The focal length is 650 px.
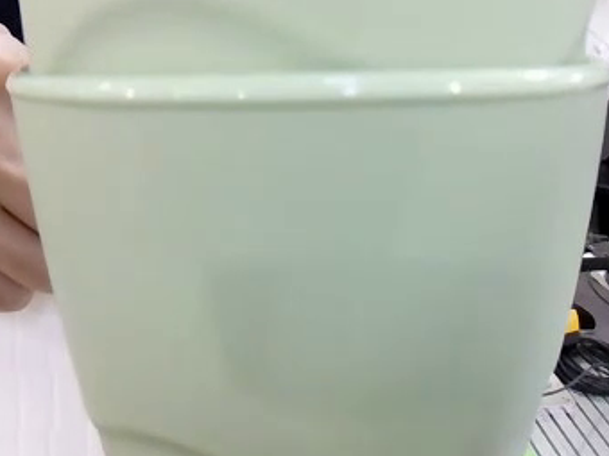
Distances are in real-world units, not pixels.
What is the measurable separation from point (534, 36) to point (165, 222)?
0.140 feet

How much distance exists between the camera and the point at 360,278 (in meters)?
0.065

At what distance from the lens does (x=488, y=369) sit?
7.6 cm

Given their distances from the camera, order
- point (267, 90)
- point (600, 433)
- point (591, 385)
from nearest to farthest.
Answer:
point (267, 90)
point (600, 433)
point (591, 385)

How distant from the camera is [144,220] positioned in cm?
6.6

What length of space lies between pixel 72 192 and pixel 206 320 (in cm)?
2.1

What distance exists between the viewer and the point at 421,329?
69 mm

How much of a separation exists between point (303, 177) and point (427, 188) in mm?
12

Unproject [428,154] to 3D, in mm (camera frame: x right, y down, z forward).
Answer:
(12, -7, 61)

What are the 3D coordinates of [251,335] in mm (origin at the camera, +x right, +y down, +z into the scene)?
(-6, 11, 69)

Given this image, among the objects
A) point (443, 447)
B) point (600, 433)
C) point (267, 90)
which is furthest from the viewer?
point (600, 433)

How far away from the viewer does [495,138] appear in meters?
0.062

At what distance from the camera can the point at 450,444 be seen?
79mm

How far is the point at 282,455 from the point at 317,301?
0.073 ft

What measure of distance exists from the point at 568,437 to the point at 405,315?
2.928ft

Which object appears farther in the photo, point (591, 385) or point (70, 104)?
point (591, 385)

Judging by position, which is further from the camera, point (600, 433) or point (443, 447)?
point (600, 433)

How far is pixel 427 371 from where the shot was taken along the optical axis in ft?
0.236

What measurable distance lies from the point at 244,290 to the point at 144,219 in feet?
0.042

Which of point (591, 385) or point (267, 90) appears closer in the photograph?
point (267, 90)

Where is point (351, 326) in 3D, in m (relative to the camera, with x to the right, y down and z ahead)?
(0.005, 0.010, 0.068)

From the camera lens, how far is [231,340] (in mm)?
69

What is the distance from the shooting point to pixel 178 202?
6.4 centimetres
